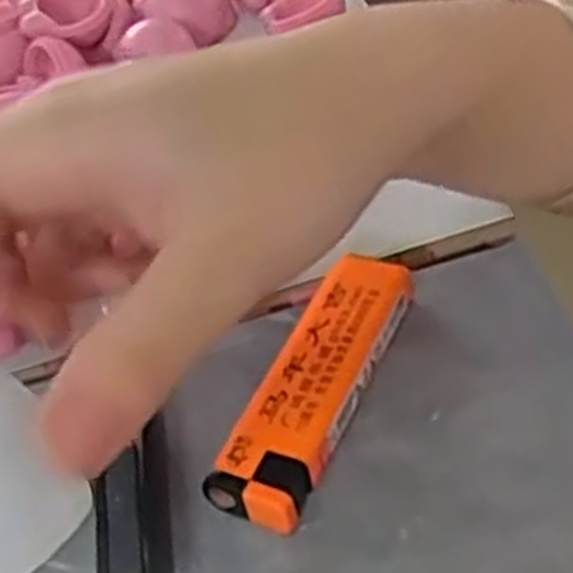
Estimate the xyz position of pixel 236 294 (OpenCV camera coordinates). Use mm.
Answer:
(-10, 2, 206)

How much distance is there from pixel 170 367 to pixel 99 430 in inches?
0.74

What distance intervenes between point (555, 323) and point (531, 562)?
6.9 centimetres

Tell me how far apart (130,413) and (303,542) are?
59mm

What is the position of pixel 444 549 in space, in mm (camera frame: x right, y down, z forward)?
(35, 59, 223)

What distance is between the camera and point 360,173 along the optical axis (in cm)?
22.0

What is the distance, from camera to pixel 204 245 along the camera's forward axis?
0.203 meters

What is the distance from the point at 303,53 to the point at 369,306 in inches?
2.81

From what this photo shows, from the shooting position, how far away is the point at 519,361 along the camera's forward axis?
10.10 inches

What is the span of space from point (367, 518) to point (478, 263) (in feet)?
0.289

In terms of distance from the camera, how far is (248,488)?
0.745 ft

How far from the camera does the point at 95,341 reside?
0.633ft

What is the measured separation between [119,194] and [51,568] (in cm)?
9.4

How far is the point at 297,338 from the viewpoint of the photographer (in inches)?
10.07

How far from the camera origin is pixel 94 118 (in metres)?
0.202

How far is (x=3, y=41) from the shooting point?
364 mm

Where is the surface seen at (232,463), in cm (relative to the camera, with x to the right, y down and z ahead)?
(-1.3, 4.1, 23.3)

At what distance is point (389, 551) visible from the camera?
0.224 m
